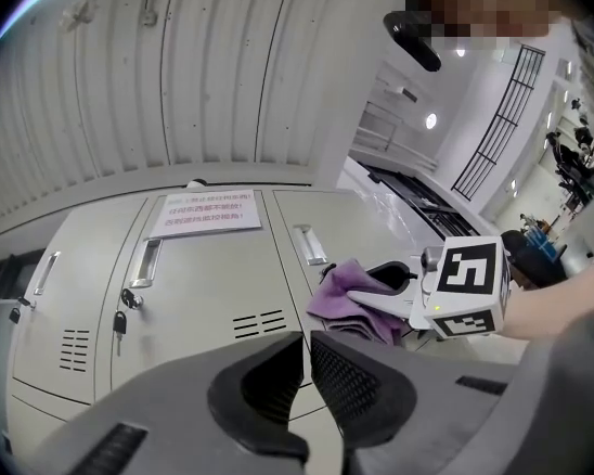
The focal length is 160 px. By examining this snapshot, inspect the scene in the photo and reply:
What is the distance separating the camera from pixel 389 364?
0.170ft

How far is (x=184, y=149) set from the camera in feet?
3.706

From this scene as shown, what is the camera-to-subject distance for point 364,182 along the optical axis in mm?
1940

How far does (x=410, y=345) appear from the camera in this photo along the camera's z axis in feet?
0.651

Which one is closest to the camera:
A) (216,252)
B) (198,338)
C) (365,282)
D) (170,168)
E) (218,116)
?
(198,338)

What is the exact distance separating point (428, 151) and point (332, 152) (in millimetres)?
5075

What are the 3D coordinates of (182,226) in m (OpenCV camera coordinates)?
(-0.222, -0.024, 0.286)

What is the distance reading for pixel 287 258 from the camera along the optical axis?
0.929ft

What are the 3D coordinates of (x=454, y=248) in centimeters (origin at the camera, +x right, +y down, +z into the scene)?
(15.9, 0.9, 12.5)

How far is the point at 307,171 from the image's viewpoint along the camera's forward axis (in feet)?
4.865

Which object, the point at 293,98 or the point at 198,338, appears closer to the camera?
the point at 198,338

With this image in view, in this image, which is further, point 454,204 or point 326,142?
point 454,204

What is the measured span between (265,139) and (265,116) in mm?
189

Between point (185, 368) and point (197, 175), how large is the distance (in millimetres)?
1441

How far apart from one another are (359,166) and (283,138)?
1.564 m

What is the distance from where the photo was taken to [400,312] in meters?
0.159

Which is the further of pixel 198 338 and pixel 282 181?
pixel 282 181

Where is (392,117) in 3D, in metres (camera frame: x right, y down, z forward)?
(2.304, -2.998, 3.194)

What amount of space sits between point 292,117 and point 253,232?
1338 millimetres

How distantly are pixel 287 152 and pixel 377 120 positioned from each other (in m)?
3.381

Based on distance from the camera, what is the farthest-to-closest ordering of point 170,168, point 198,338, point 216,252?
point 170,168
point 216,252
point 198,338

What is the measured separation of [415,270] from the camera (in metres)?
0.176

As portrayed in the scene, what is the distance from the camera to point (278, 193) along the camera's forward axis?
43.1cm
